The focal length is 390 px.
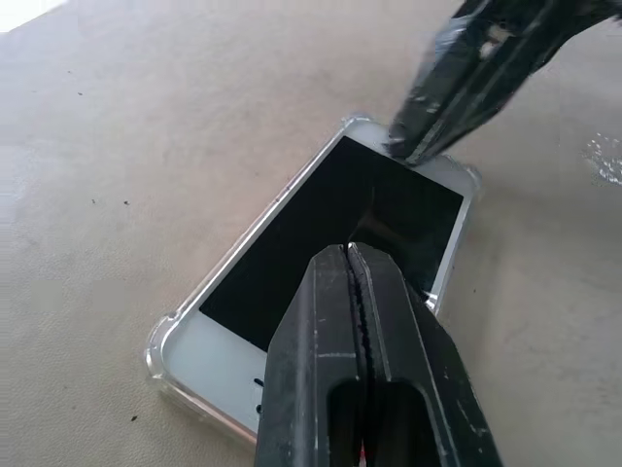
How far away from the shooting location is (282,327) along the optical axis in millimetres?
73

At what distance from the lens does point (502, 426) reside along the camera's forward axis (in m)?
0.100

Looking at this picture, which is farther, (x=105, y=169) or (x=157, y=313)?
(x=105, y=169)

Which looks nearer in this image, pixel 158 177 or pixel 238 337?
pixel 238 337

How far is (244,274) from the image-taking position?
106 mm

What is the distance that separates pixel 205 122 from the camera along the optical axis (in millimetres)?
150

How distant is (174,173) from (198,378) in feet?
0.239

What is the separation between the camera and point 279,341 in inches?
2.67

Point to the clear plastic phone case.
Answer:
(159,341)

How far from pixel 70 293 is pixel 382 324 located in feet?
0.282

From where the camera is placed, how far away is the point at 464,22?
0.111 m

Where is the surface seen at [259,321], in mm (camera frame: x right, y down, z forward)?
(-14, 22, 99)

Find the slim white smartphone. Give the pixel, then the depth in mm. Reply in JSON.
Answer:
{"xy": [321, 233], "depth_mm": 119}

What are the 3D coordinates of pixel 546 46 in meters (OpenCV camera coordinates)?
(0.069, -0.056, 0.111)

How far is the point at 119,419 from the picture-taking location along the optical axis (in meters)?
0.087

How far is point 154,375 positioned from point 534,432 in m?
0.099

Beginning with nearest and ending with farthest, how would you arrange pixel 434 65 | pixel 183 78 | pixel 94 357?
1. pixel 94 357
2. pixel 434 65
3. pixel 183 78

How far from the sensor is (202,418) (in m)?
0.089

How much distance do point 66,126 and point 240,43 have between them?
9.2cm
